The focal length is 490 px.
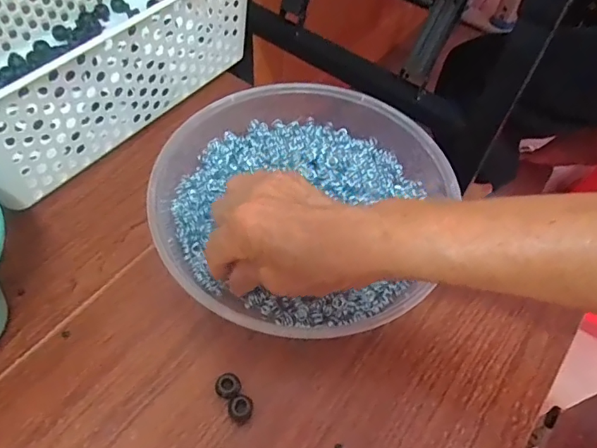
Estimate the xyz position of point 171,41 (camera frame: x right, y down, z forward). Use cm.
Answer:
(-10.6, -15.2, 40.5)

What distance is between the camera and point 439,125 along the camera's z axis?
1.731 feet

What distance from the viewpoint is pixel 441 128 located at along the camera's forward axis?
1.735 feet

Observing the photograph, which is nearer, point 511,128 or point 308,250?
point 308,250

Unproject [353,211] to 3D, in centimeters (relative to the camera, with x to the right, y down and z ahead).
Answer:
(3.1, -0.7, 27.4)

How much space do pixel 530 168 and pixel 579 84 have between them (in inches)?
21.80

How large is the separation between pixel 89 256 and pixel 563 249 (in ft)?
1.024

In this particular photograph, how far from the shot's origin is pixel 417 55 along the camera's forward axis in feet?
1.706

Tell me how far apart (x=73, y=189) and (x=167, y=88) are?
12.0 cm

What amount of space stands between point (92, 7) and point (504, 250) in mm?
513

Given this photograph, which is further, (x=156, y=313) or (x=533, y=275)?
(x=156, y=313)

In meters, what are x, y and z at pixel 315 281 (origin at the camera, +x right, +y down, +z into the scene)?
(0.010, 0.032, 0.270)

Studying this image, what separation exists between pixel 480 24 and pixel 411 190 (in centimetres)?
17.8

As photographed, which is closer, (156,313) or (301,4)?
(156,313)

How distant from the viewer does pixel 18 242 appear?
0.364m

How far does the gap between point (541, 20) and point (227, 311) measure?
1.109 feet

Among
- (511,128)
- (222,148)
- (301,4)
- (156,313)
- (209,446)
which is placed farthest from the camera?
(511,128)

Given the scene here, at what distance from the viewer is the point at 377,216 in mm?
270

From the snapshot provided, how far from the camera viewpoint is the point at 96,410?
1.003ft

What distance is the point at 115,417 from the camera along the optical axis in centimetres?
30.4

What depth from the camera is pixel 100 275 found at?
0.355 metres

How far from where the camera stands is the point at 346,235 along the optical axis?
10.40 inches

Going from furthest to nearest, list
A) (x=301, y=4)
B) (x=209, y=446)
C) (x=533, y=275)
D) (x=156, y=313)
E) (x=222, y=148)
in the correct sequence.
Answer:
(x=301, y=4) > (x=222, y=148) > (x=156, y=313) > (x=209, y=446) > (x=533, y=275)
